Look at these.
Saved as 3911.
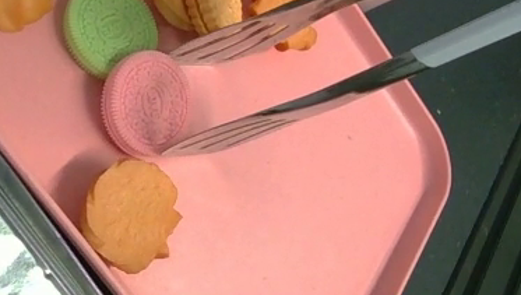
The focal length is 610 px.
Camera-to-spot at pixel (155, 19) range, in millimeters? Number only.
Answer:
264
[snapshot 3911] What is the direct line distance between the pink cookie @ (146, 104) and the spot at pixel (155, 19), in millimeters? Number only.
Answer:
45
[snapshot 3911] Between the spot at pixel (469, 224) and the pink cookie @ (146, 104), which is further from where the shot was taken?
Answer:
spot at pixel (469, 224)
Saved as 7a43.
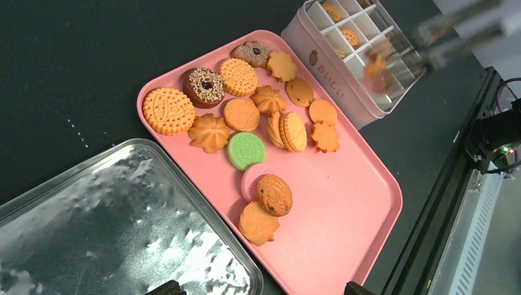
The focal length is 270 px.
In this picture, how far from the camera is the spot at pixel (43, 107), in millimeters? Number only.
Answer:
221
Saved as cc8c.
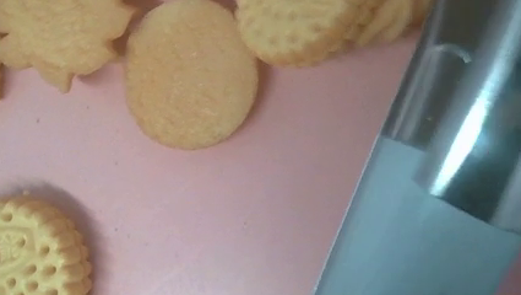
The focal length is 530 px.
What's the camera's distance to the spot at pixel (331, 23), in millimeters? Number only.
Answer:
120
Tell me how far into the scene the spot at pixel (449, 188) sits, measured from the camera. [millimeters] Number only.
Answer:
85
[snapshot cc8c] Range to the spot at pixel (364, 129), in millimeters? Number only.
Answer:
142
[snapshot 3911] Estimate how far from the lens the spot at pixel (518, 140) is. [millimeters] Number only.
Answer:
465
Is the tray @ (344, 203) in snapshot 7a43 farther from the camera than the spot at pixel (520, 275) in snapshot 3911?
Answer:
Nope
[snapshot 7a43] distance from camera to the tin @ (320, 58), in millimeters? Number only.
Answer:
346
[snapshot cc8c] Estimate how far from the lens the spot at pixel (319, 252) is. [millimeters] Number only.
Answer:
143
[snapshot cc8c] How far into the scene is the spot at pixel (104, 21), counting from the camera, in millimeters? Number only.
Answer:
156
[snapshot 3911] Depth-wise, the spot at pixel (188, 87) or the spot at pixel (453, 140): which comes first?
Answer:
spot at pixel (188, 87)
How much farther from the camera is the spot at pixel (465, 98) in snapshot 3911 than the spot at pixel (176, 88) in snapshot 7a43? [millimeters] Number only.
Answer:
162
